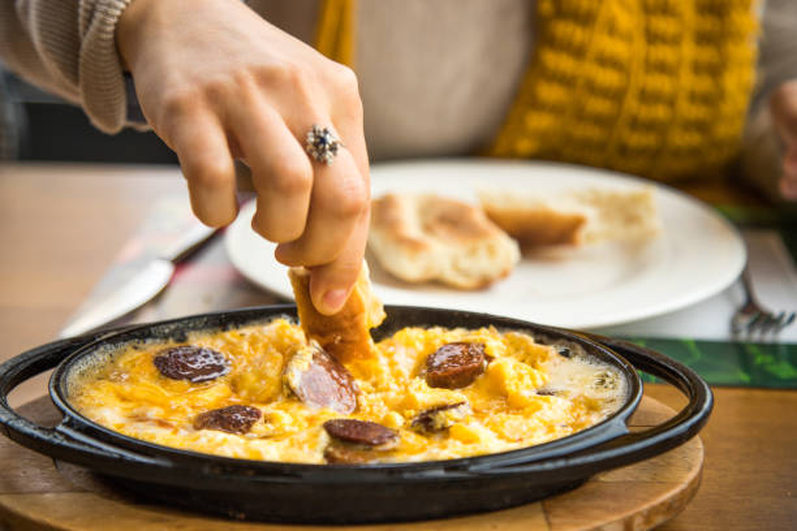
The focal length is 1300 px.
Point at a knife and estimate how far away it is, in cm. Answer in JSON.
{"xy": [139, 284], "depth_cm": 59.8}
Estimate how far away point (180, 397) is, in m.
0.43
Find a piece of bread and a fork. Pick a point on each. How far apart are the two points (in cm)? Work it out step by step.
Piece of bread: at (574, 215), depth ≈ 65.9 cm
Fork: at (757, 313), depth ≈ 58.2 cm
Gap across the image ≈ 8.5 cm
Depth gap = 65.9 − 58.2 = 7.7 cm
Straight-line distance = √(gap across the image² + depth gap²) = √(8.5² + 7.7²) = 11.5 cm
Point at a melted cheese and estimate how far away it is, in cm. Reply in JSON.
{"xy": [379, 397], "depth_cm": 44.1}
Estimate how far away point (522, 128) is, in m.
0.82
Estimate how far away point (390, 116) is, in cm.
83.2
